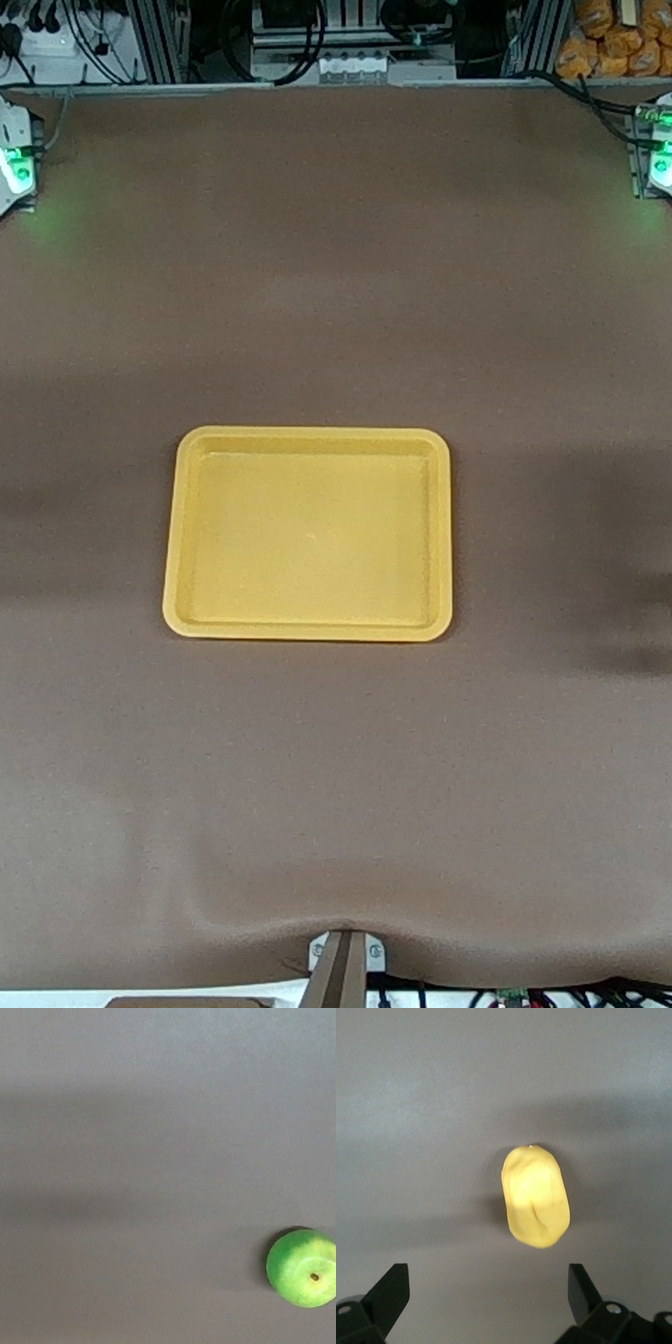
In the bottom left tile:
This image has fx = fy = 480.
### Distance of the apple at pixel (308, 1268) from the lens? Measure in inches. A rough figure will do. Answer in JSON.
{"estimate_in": 19}

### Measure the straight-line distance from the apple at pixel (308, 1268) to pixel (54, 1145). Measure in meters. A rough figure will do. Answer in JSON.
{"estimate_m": 0.29}

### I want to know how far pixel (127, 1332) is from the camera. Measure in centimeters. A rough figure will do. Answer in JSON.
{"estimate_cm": 57}

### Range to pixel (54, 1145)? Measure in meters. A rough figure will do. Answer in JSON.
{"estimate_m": 0.51}

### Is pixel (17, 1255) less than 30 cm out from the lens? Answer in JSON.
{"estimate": false}

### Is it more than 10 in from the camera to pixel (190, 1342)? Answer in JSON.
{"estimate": true}

